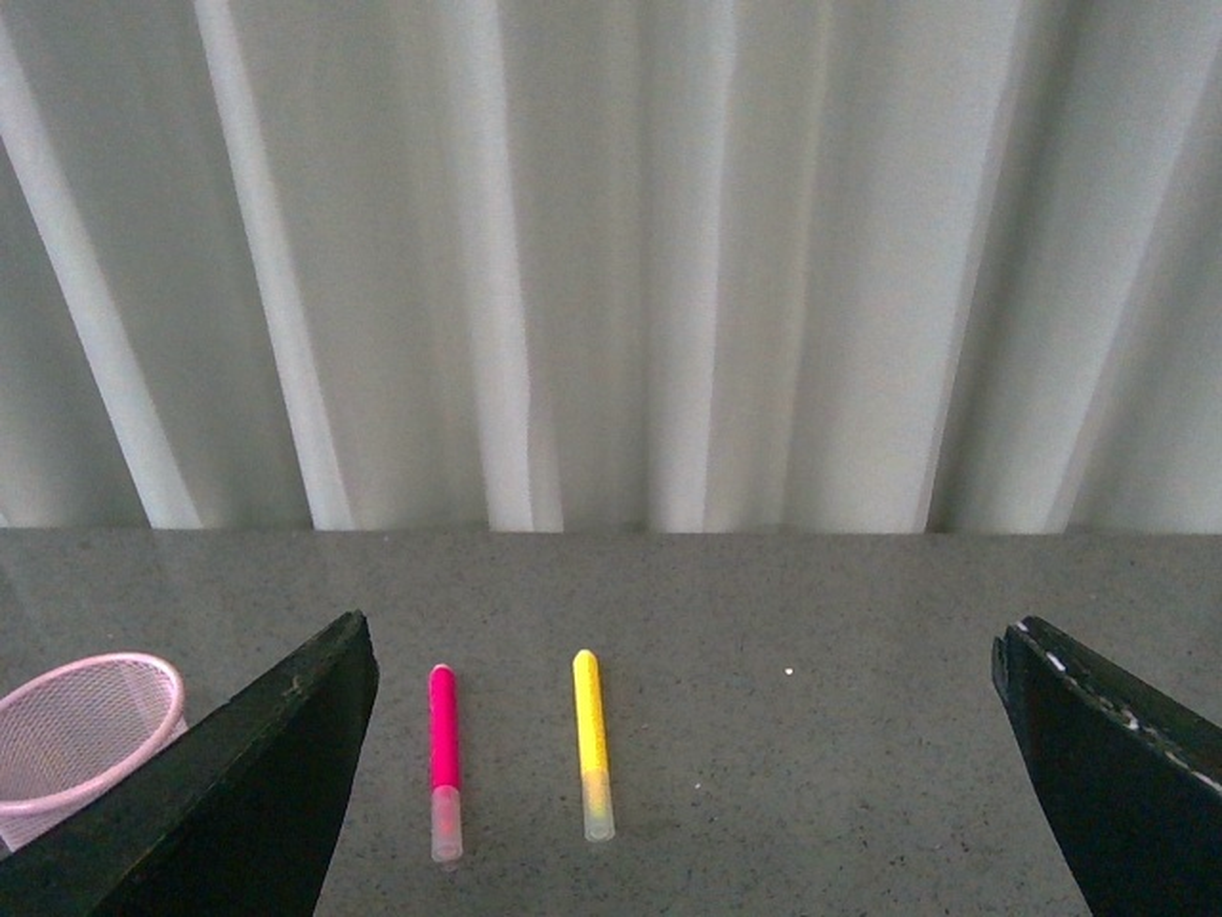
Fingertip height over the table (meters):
0.293
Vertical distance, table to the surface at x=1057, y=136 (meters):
0.315
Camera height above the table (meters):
0.360
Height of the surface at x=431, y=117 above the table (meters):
0.330
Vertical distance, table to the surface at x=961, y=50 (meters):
0.367
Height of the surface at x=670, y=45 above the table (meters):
0.372
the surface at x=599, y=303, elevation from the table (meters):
0.193
